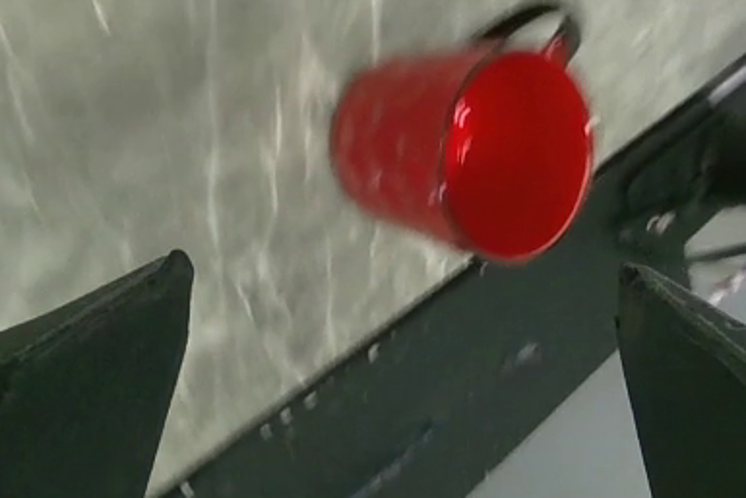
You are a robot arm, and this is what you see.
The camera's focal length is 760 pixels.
**Tell me how far into the scene the red mug sits, measured from the camera.**
36.7 cm

**Lateral shift needed to align the end effector with the red mug?**
3.1 cm right

